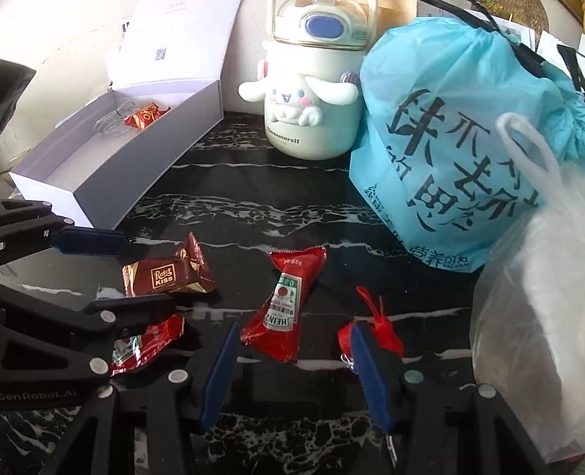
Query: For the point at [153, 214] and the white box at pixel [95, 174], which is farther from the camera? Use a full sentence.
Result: Of the point at [153, 214] and the white box at pixel [95, 174], the one sitting further away is the point at [153, 214].
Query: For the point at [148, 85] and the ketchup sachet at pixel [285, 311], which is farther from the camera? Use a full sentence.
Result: Of the point at [148, 85] and the ketchup sachet at pixel [285, 311], the one sitting further away is the point at [148, 85].
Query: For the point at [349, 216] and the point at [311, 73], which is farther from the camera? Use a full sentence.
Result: Of the point at [349, 216] and the point at [311, 73], the one sitting further away is the point at [349, 216].
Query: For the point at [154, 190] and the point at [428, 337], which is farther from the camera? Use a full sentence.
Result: Of the point at [154, 190] and the point at [428, 337], the one sitting further away is the point at [154, 190].
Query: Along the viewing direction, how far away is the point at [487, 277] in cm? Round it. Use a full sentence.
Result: Seen from the camera, the point at [487, 277] lies at a depth of 14 centimetres.
